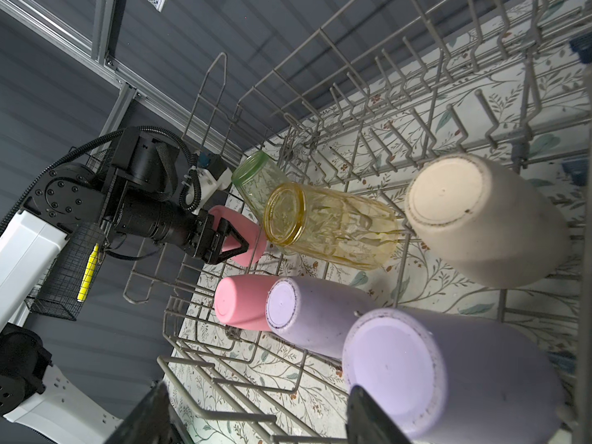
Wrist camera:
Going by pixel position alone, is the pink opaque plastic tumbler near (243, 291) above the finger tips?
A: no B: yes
B
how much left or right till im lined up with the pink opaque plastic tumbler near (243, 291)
left 15 millimetres
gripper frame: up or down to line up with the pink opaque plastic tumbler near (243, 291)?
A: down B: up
A
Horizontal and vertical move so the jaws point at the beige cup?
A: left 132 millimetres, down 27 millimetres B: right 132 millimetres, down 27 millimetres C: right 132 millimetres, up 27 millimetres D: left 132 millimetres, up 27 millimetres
C
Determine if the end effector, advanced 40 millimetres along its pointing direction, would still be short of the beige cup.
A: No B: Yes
B
